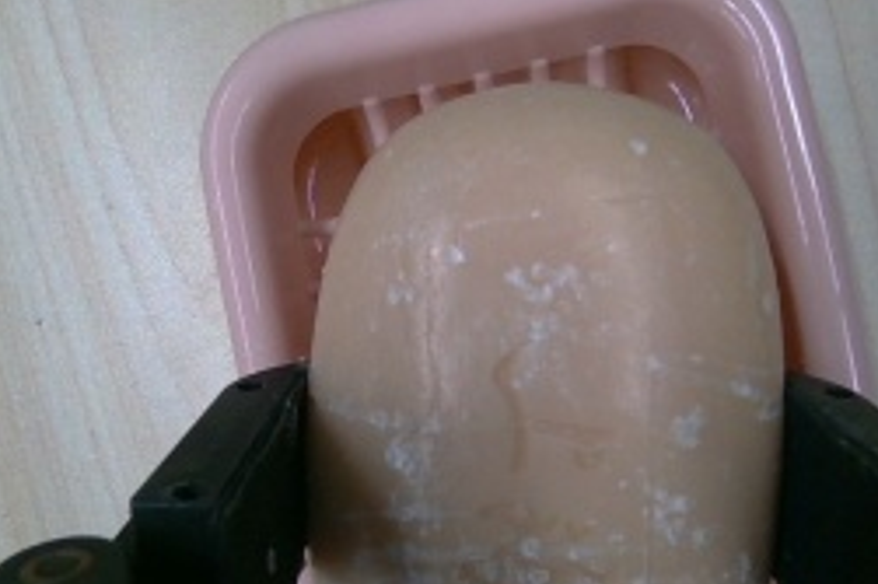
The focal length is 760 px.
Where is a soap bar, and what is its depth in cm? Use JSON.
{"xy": [547, 358], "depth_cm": 7.2}
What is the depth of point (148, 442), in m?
0.142
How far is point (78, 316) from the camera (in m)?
0.143
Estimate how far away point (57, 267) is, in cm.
14.3
